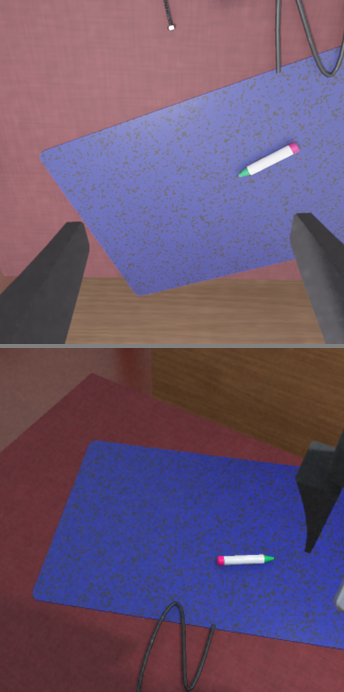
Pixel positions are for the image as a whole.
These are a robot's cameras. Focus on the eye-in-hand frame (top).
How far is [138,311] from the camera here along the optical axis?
2.526 ft

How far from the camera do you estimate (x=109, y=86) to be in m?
0.367

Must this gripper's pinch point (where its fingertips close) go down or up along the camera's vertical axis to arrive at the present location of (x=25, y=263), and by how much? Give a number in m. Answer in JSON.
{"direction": "down", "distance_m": 0.142}

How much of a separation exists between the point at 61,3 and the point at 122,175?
0.220 meters

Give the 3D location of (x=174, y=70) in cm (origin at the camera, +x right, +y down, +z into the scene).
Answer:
(0.3, -12.0, 35.5)

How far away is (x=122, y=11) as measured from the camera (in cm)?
32.3

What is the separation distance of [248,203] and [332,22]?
0.257 metres

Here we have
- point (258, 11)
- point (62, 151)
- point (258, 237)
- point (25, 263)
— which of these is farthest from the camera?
point (25, 263)

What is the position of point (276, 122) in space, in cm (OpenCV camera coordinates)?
(13.5, -6.5, 38.4)

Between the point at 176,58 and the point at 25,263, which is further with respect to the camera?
the point at 25,263

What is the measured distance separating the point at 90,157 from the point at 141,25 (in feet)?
0.601

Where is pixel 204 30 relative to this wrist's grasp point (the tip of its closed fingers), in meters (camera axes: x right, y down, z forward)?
(0.029, -0.178, 0.221)

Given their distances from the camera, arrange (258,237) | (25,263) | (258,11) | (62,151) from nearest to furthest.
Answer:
(258,11), (62,151), (258,237), (25,263)

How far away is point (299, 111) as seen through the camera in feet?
1.232

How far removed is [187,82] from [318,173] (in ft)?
0.754

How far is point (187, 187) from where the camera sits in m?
0.442

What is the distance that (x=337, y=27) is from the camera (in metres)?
0.325

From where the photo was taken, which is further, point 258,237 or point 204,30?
point 258,237

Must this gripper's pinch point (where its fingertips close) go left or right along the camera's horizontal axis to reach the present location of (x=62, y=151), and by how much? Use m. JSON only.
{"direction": "left", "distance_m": 0.155}

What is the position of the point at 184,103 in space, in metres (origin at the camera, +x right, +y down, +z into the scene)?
(0.016, -0.086, 0.373)

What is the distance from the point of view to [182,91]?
0.368m

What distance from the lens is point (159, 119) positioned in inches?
15.20

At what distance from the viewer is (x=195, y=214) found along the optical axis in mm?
470

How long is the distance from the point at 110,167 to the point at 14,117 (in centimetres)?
13.8

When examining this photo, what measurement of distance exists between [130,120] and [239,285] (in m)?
0.642

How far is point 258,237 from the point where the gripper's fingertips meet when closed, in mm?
416
